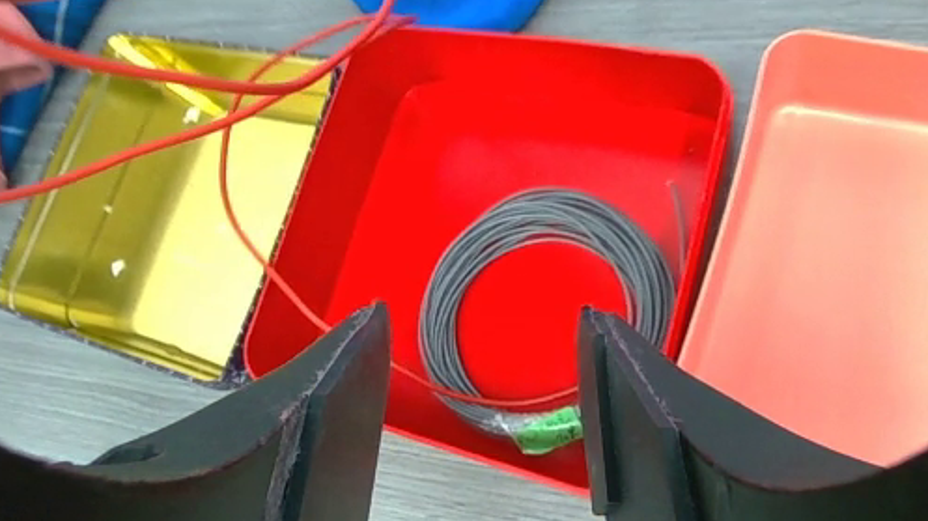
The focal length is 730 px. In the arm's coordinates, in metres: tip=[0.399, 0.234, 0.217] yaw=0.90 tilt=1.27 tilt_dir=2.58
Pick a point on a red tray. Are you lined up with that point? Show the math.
Red tray: at (458, 114)
Where the gripper would land, going straight down: (631, 438)
Gap right in the image: about -0.081 m
Gap up in the image: about 0.172 m
Image right, in the arm's axes = (cos(yaw), sin(yaw)) = (cos(0.90), sin(0.90)) = (0.622, 0.783)
Image up, in the arm's axes = (-sin(yaw), cos(yaw)) = (-0.783, 0.622)
Move = gap right * image right + gap up * image up = -0.081 * (0.622, 0.783) + 0.172 * (-0.783, 0.622) = (-0.185, 0.044) m
Target = tip + move = (0.399, 0.234) + (-0.185, 0.044) = (0.214, 0.278) m
Length of the move = sqrt((-0.185)^2 + 0.044^2) = 0.190 m
Lined up (within 0.02 m)? 0.190 >= 0.02, so no
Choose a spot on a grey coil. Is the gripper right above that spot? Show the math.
Grey coil: at (542, 236)
Where the gripper would land, going straight down: (631, 438)
Gap right in the image: about -0.037 m
Gap up in the image: about 0.097 m
Image right, in the arm's axes = (cos(yaw), sin(yaw)) = (cos(0.90), sin(0.90)) = (0.622, 0.783)
Image up, in the arm's axes = (-sin(yaw), cos(yaw)) = (-0.783, 0.622)
Move = gap right * image right + gap up * image up = -0.037 * (0.622, 0.783) + 0.097 * (-0.783, 0.622) = (-0.099, 0.031) m
Target = tip + move = (0.399, 0.234) + (-0.099, 0.031) = (0.300, 0.265) m
Length of the move = sqrt((-0.099)^2 + 0.031^2) = 0.104 m
Lined up (within 0.02 m)? 0.104 >= 0.02, so no
